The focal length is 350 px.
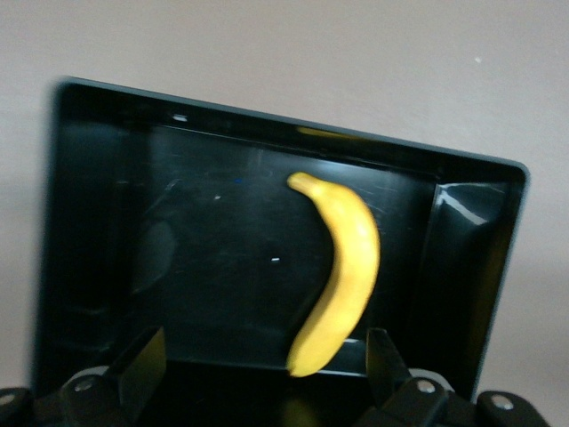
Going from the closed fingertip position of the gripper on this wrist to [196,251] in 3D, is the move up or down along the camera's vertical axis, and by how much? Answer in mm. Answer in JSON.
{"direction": "up", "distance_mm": 31}

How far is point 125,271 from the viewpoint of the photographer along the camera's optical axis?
31.7 cm

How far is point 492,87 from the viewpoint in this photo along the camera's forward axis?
1.097 ft

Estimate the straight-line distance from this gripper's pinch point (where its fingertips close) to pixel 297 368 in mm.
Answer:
166

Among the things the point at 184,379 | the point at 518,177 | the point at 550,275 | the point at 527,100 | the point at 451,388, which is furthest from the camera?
the point at 550,275

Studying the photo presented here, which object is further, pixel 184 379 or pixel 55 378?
pixel 184 379

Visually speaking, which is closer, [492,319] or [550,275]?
[492,319]

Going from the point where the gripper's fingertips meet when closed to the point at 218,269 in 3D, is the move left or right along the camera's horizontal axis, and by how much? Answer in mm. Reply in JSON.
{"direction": "left", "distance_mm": 55}

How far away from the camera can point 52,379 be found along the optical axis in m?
0.242

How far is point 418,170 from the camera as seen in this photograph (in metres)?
0.327

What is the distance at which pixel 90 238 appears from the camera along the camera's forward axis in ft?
0.883

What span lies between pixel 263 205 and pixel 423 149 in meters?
0.151

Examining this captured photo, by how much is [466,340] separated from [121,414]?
276 mm

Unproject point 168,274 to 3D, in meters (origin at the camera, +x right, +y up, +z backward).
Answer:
(-0.111, -0.053, -0.321)

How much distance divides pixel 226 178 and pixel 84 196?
115 mm

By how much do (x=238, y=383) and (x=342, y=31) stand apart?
1.109 feet

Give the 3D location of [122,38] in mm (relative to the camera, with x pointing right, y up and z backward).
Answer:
(-141, 153, -292)

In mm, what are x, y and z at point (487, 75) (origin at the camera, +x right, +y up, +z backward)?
(195, 138, -332)

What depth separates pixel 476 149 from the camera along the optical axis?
34.1 cm

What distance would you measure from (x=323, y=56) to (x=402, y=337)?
0.289 metres

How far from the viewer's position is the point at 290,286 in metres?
0.335

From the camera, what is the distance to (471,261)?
0.286 m

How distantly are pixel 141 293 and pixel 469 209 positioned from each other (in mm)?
306

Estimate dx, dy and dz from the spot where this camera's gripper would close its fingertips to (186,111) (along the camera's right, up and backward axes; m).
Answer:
(-0.058, 0.133, -0.066)

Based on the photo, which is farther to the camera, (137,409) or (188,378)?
(188,378)

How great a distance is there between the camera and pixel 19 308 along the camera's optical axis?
0.314m

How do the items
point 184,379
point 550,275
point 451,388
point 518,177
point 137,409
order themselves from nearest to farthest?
point 137,409, point 518,177, point 451,388, point 184,379, point 550,275
